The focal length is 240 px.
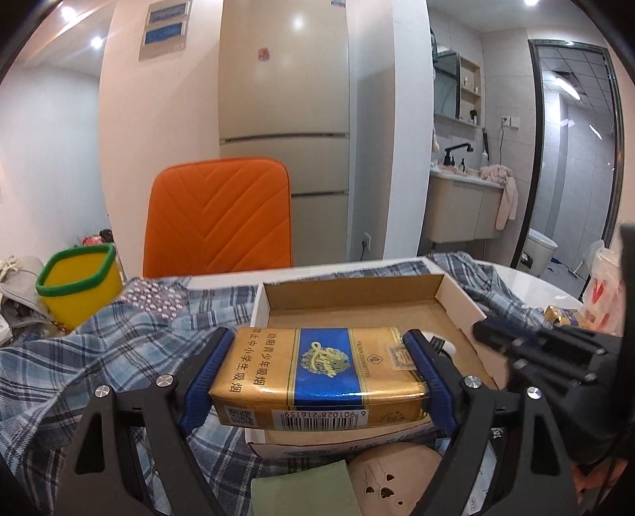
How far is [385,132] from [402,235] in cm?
55.7

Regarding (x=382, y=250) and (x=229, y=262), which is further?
(x=382, y=250)

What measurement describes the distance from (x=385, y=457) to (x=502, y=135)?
7.277 ft

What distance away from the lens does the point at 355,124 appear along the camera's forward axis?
1345 mm

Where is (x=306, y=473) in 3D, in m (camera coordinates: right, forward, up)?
(-0.006, 0.117, -0.137)

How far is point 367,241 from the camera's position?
1454 mm

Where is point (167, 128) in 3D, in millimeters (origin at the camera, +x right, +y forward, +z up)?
(-870, 1064, 795)

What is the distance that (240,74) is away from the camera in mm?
675

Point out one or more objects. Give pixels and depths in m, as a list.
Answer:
- gold-and-blue cigarette pack (318, 377): 0.088 m

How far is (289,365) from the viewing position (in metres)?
0.095

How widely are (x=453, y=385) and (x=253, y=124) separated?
96.0 centimetres

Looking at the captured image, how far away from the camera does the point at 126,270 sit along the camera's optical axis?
1393 millimetres

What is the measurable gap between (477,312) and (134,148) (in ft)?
5.594

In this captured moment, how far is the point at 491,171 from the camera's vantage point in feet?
4.219

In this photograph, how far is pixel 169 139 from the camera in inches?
43.33

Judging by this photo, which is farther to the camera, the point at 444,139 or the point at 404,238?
the point at 444,139

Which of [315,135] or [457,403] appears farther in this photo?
[315,135]

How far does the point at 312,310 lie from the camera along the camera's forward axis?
292 millimetres
